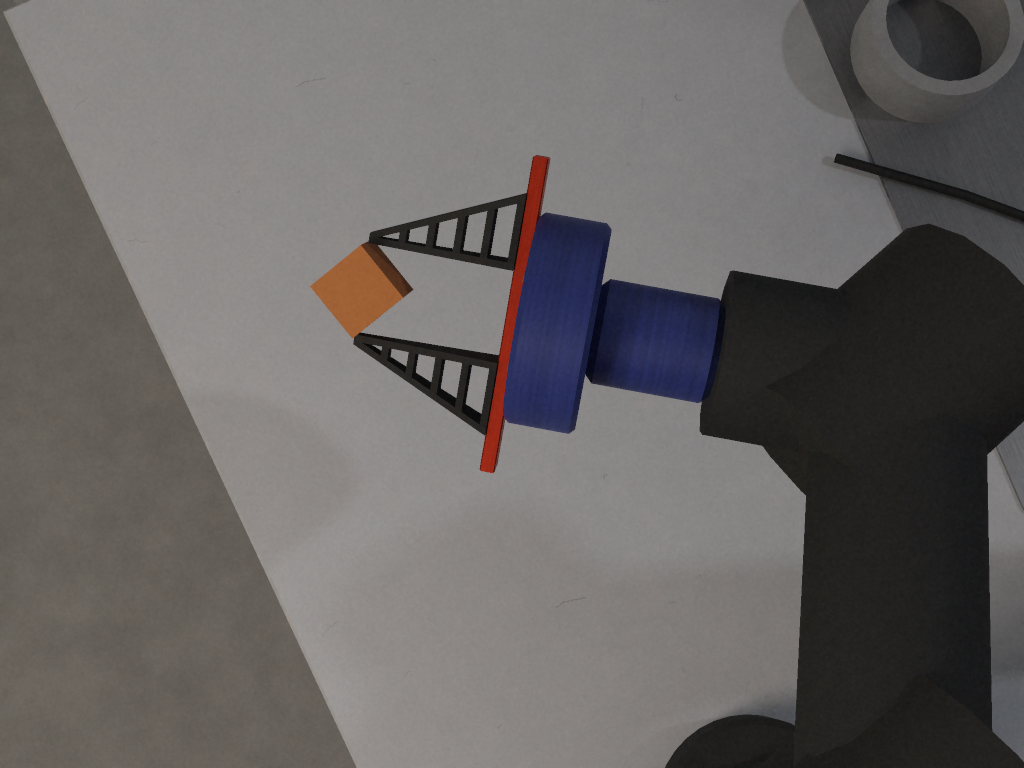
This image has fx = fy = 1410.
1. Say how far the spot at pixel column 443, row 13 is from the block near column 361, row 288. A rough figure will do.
Around 41cm
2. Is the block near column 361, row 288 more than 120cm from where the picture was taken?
No
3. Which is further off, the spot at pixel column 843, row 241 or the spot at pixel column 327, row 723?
The spot at pixel column 327, row 723
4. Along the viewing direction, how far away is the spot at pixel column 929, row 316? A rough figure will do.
Around 51cm
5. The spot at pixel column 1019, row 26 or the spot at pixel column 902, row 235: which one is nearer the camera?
The spot at pixel column 902, row 235
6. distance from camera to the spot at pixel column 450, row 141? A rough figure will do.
Around 89cm
